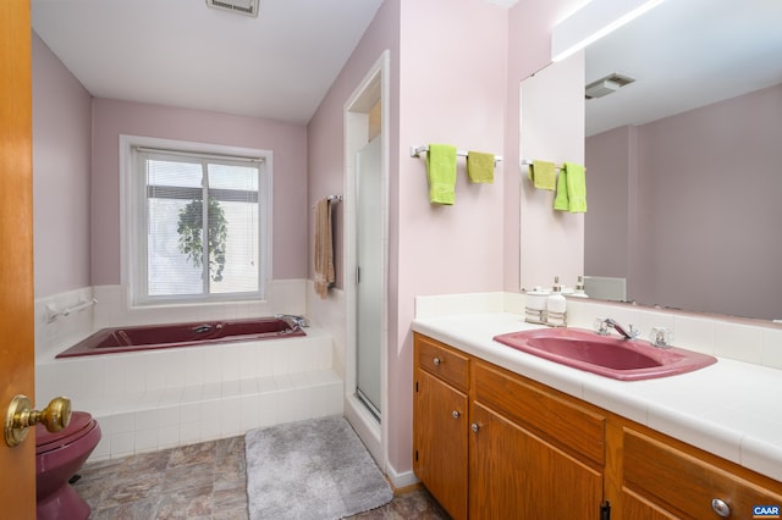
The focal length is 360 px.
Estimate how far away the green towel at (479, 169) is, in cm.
182.4
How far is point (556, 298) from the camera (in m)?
1.608
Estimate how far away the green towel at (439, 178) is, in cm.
174.7
